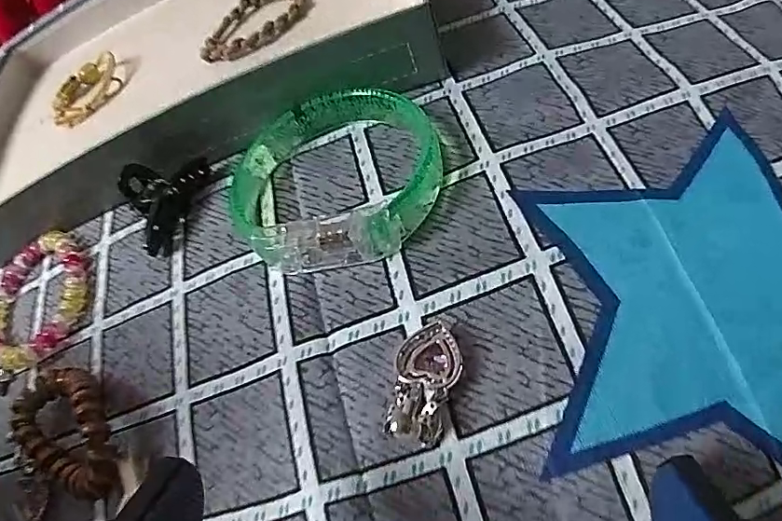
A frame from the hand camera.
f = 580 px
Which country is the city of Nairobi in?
Kenya
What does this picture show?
It shows a collection of bracelets and small trinkets on a grey checked cloth, beside an open box and a large blue star.
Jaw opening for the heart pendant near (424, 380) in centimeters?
The heart pendant near (424, 380) has a width of 1.7 cm.
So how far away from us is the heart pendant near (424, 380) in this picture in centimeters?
From the viewpoint of this photo, the heart pendant near (424, 380) is 15.3 cm away.
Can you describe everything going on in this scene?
Several bracelets and small accessories are spread over a grey cloth with a white grid pattern, including a green see-through wristband, a beaded bracelet and a black hair clip. A shallow open box at the top left holds a couple more pieces, and a big blue star shape lies on the right. Dark gripper tips poke in at the bottom edge.
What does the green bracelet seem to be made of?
Clear, tinted plastic
